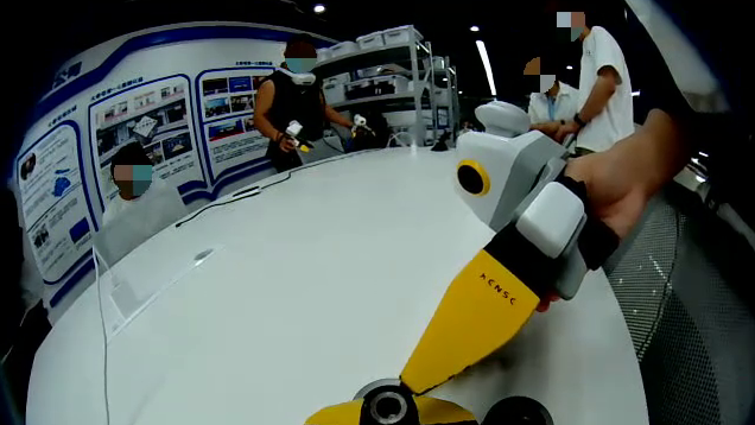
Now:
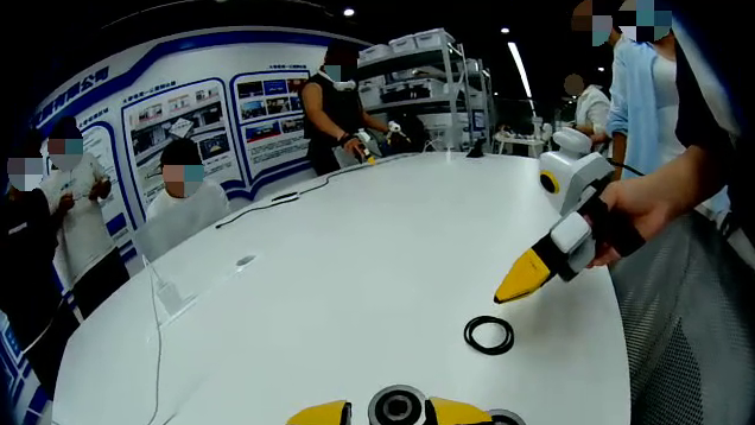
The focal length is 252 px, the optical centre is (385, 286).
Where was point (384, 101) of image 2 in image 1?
[348, 98]
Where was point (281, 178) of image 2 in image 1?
[243, 178]
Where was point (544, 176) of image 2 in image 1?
moved
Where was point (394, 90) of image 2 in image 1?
[359, 87]
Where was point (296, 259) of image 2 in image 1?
[256, 250]
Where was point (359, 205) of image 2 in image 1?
[322, 196]
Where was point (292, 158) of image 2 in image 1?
[254, 157]
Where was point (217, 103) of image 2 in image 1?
[182, 101]
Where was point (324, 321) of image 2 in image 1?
[289, 311]
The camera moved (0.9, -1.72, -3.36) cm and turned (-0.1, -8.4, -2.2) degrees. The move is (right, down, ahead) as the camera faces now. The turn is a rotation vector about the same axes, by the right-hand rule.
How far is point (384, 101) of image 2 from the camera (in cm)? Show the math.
In image 1: (348, 98)
Lens distortion: too large to triangulate
Depth ≈ 206.0 cm
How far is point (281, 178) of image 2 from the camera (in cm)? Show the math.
In image 1: (243, 178)
Lens distortion: too large to triangulate
Depth ≈ 214.9 cm
